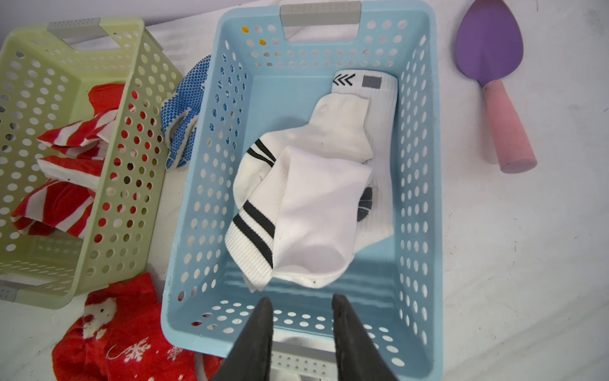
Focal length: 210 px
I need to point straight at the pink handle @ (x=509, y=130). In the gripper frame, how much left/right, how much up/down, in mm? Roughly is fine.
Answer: right by 206 millimeters, up by 39 millimeters
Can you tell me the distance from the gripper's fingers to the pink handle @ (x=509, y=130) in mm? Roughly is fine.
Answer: 259 millimeters
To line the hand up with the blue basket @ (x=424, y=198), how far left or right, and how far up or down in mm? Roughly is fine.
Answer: right by 101 millimeters, up by 1 millimeter
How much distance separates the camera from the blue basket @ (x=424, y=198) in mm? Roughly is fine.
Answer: 176 millimeters
